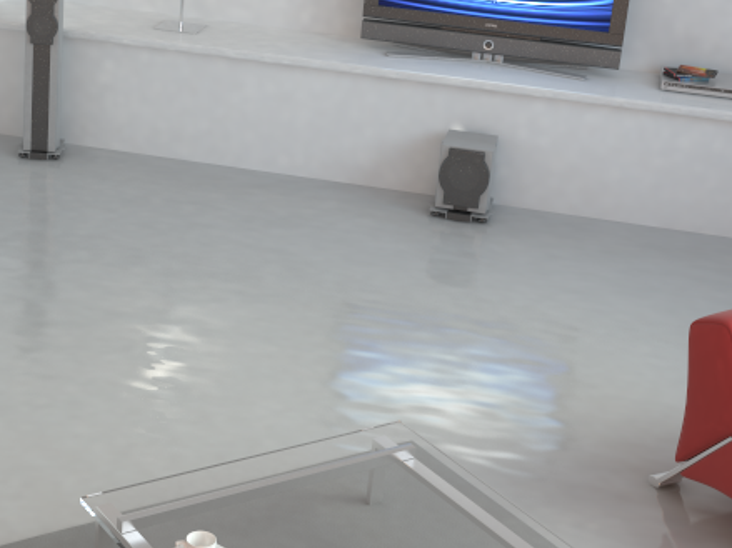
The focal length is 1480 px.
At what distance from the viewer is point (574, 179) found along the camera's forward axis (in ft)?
24.8

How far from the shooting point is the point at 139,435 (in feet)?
16.5

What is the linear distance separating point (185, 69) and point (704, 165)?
2.68m

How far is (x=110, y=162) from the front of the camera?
7.72m

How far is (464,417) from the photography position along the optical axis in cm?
541

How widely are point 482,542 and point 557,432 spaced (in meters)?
1.35

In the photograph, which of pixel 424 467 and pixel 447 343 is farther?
pixel 447 343

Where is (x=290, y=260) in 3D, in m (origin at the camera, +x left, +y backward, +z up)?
(0.34, -6.66, 0.06)

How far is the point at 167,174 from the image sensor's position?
25.0ft

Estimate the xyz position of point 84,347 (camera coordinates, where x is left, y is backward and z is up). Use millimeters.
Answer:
(1076, -5621, -281)

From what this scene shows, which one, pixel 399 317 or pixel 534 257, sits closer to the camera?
pixel 399 317

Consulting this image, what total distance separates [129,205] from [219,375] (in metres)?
1.86

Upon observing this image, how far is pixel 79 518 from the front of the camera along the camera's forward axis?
4512 mm

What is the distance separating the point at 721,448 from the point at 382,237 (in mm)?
2620

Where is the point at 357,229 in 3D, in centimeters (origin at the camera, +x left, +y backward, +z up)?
(4, -713, 22)

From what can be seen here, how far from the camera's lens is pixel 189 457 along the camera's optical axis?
493 centimetres

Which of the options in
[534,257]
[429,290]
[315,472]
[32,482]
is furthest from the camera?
[534,257]

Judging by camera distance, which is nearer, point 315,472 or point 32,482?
point 315,472

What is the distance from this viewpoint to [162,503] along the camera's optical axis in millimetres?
4090

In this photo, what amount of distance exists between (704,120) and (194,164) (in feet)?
8.60

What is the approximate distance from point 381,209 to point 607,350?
1.74 meters

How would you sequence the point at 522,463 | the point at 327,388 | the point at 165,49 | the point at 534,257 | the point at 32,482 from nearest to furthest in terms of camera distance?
the point at 32,482, the point at 522,463, the point at 327,388, the point at 534,257, the point at 165,49

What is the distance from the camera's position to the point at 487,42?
25.4ft
